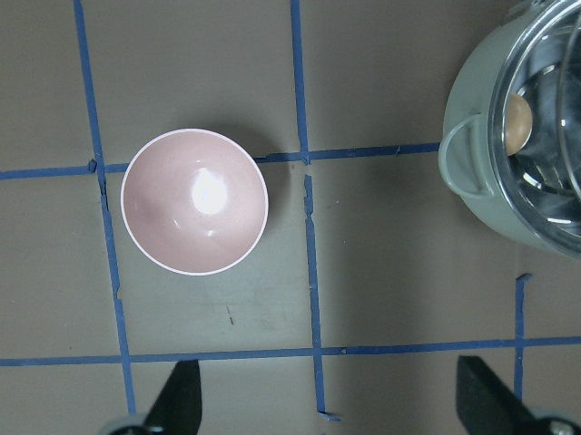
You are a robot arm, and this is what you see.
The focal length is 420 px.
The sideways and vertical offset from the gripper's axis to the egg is 0.198 meters right and 0.130 meters up.
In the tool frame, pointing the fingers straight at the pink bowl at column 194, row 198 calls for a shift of 0.125 meters left and 0.046 meters up.
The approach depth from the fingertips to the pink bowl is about 0.326 meters.
